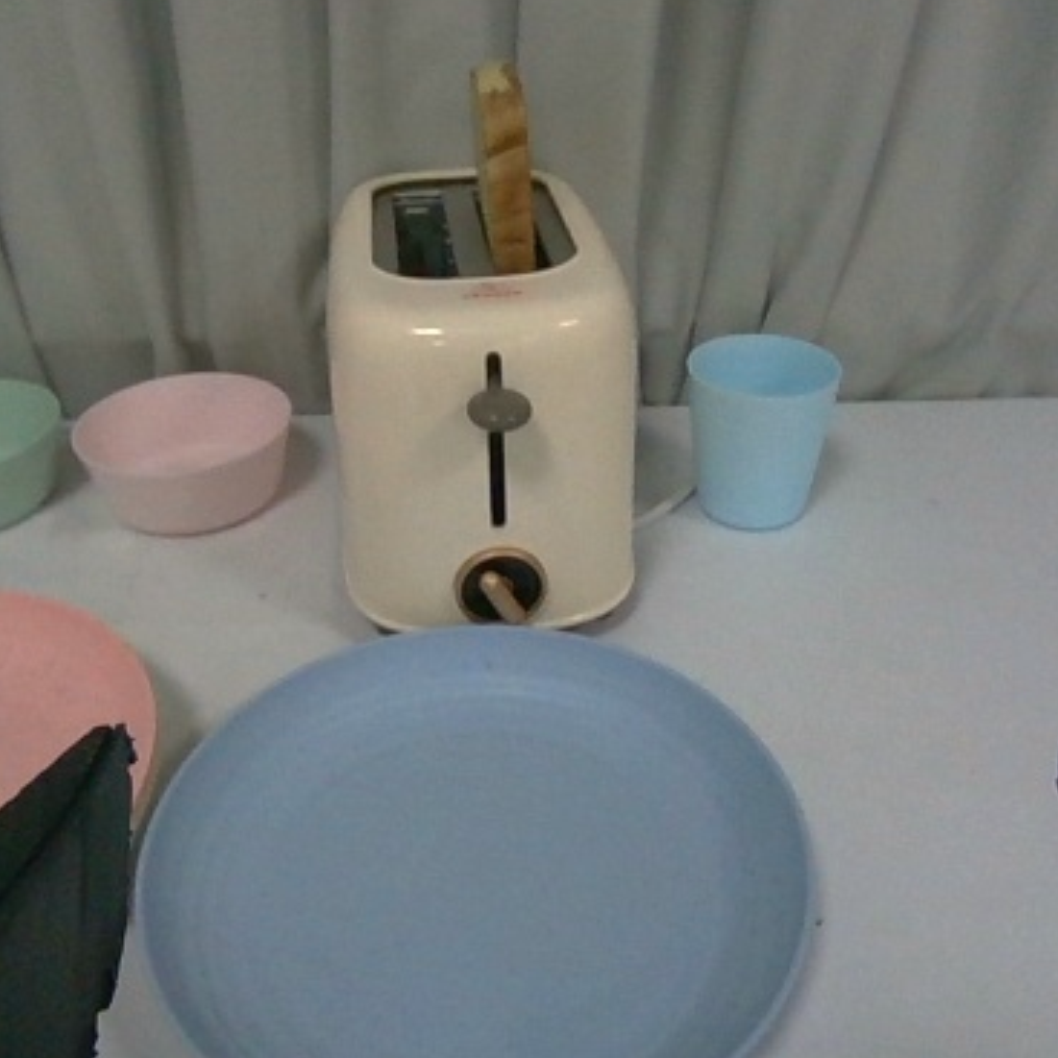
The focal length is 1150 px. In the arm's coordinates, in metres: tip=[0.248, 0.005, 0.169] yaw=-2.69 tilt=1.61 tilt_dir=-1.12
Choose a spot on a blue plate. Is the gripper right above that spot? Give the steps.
Blue plate: pixel (474, 877)
Going straight down, the gripper lands: below the image
Gap right in the image ≈ -0.012 m
Gap up in the image ≈ 0.213 m
Image right, in the arm's axes = (cos(yaw), sin(yaw)) = (cos(-2.69), sin(-2.69)) = (-0.900, -0.436)
Image up, in the arm's axes = (-sin(yaw), cos(yaw)) = (0.436, -0.900)
Move = gap right · image right + gap up · image up = -0.012 · (-0.900, -0.436) + 0.213 · (0.436, -0.900) = (0.104, -0.186) m
New position = tip + move = (0.248, 0.005) + (0.104, -0.186) = (0.352, -0.181) m
Length of the move = √(0.104² + (-0.186)²) = 0.213 m
Lined up (within 0.02 m)? 0.213 ≥ 0.02, so no
